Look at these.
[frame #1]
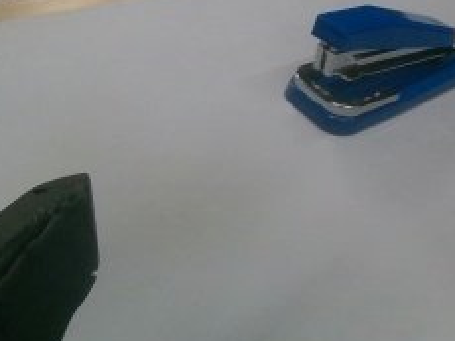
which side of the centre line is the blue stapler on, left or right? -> right
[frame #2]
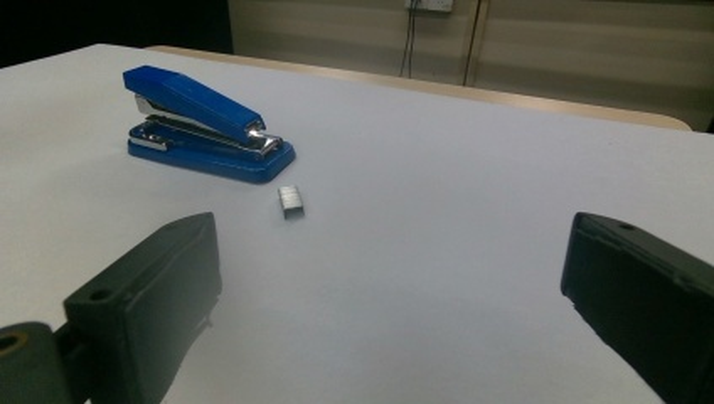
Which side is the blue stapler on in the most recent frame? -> left
